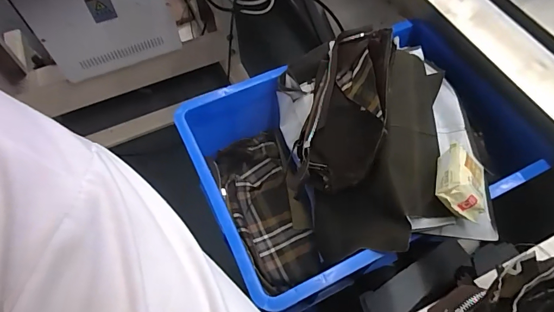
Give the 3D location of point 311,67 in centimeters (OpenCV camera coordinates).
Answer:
(6.3, -16.2, 67.3)

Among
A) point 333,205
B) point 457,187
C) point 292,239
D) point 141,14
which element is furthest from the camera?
point 141,14

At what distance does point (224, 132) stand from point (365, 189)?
0.944ft

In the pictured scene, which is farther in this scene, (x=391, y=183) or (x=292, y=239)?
(x=292, y=239)

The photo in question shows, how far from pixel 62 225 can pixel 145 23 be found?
1.030 m

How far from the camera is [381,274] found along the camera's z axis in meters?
0.656

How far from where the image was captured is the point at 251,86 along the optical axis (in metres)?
0.647

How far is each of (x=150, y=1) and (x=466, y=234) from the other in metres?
0.950

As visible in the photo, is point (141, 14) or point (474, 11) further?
point (141, 14)

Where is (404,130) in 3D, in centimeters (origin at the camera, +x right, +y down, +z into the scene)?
(18.7, -3.8, 53.9)

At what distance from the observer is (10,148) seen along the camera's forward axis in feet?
0.436

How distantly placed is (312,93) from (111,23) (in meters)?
0.647

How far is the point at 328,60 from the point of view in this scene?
2.177ft

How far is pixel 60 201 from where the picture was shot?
139 mm

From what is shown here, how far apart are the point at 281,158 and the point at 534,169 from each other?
0.410 metres

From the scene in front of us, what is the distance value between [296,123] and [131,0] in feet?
2.071

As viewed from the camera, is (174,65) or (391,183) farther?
(174,65)

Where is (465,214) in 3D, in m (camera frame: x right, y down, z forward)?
(0.246, 0.076, 0.480)

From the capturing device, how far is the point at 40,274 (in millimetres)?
130

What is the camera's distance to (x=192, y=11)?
154.9 cm

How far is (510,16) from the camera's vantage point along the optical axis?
0.705 m

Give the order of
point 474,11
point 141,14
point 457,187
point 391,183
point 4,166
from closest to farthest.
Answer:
point 4,166 < point 457,187 < point 391,183 < point 474,11 < point 141,14

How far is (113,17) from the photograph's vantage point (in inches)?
38.67
